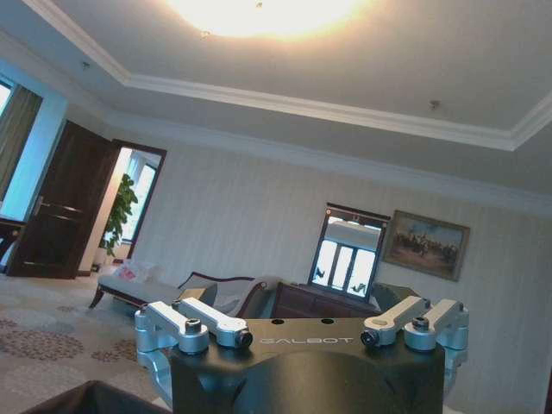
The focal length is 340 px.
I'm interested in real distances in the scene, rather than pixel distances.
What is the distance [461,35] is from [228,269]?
3.631 meters

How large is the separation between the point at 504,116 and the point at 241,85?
255.4cm

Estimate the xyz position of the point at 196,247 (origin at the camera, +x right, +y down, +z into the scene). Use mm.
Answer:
(-1143, 502, 4804)

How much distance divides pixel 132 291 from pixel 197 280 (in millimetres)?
851

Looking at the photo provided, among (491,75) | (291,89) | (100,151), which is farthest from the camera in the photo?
(100,151)

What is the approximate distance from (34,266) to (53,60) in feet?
8.844

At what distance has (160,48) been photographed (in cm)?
338.9

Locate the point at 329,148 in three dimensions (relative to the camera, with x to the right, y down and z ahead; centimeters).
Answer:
(68.4, -82.9, 448.9)

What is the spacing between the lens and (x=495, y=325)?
12.951 ft

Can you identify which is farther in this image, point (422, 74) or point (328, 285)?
point (328, 285)

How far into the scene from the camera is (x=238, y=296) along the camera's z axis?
158.07 inches

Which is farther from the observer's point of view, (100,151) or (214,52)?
(100,151)

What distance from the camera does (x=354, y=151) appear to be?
4313mm

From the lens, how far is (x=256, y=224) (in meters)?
4.661

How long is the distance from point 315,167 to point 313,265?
130.9 cm

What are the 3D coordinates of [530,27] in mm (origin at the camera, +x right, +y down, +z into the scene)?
(1505, -1095, 1999)

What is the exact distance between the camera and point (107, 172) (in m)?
5.299

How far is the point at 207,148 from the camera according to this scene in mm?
5017

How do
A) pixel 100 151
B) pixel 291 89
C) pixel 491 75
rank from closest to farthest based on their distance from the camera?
pixel 491 75
pixel 291 89
pixel 100 151

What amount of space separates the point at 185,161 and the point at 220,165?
22.62 inches

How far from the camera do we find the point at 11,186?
15.102ft

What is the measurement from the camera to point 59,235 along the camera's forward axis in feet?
16.001

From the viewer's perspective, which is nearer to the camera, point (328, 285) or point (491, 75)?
point (491, 75)
